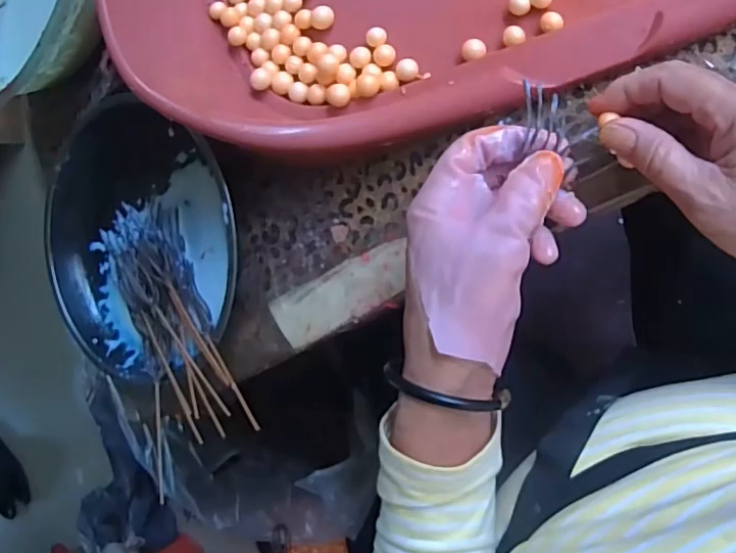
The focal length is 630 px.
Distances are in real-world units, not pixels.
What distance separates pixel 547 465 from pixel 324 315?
0.550 feet

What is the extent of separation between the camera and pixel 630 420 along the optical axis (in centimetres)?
32.2

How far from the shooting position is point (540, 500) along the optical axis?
1.090 feet

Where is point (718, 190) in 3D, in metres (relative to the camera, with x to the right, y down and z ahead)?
(0.150, -0.038, 0.239)

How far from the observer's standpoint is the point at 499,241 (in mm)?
274

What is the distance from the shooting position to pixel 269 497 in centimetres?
82.8

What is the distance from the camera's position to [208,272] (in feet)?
1.451

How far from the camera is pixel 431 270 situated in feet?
0.932

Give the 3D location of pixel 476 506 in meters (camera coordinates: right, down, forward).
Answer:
(0.054, 0.124, 0.320)

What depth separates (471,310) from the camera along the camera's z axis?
0.271m

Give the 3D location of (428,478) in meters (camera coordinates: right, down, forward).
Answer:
(0.027, 0.098, 0.295)

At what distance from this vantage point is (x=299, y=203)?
40.6 centimetres

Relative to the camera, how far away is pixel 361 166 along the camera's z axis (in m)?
0.386
